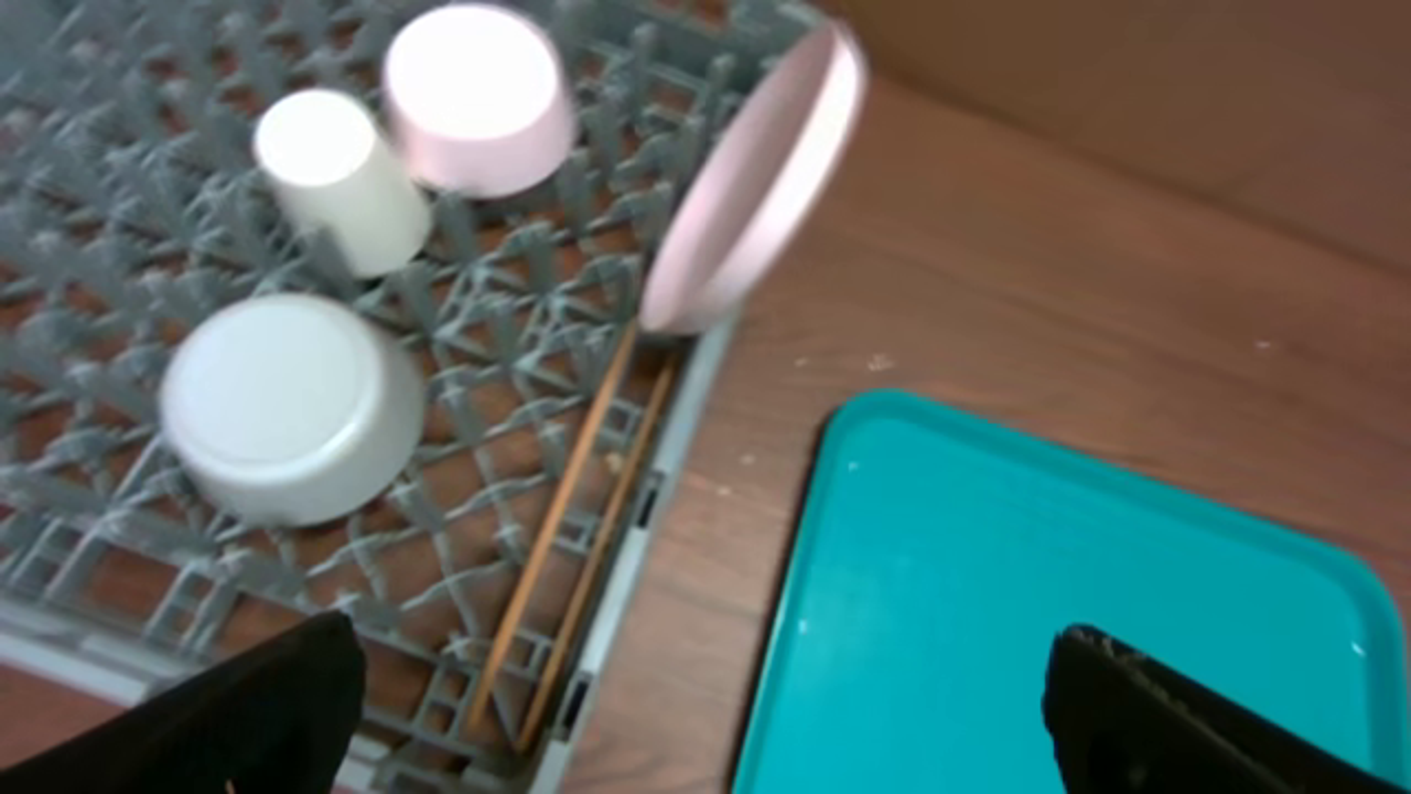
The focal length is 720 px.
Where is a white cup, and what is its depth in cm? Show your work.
Location: (292, 384)
Edge pixels: (204, 322), (375, 494)
Span in the image = √((375 − 204)² + (494 − 322)²) = 243 px
Real span ≈ 11.2 cm
Depth = focal length × real span ÷ span in the image = 720 × 11.2 ÷ 243 = 33.2 cm
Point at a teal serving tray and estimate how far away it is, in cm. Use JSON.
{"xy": [982, 539], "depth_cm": 46.4}
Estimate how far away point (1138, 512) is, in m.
0.489
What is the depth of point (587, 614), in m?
0.394
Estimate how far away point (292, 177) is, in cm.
35.0
